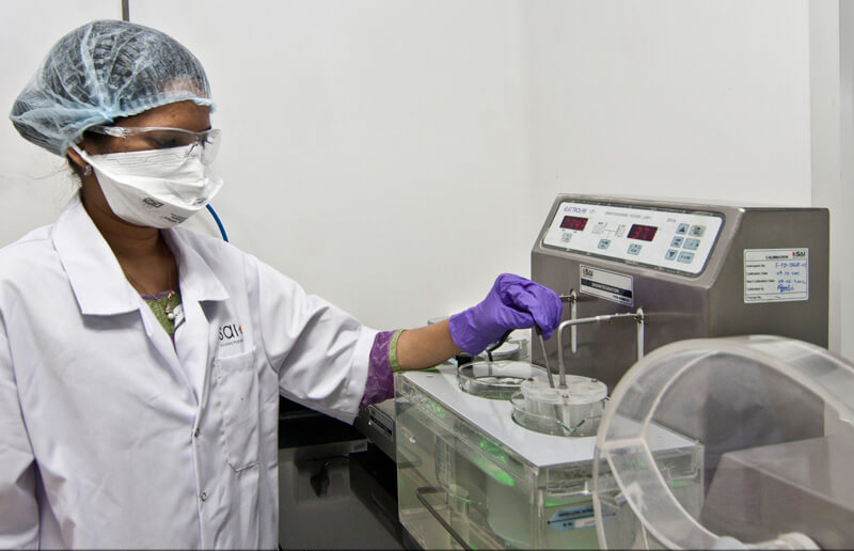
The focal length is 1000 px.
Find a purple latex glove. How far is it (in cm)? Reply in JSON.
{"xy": [506, 313], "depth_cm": 124.2}
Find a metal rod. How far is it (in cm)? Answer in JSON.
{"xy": [595, 320], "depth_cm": 117.3}
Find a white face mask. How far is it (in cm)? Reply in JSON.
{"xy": [155, 184], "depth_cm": 117.3}
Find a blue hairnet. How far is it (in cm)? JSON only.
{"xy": [105, 82], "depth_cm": 117.0}
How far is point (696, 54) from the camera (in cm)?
136.2
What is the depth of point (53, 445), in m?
1.123
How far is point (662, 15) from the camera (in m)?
1.428
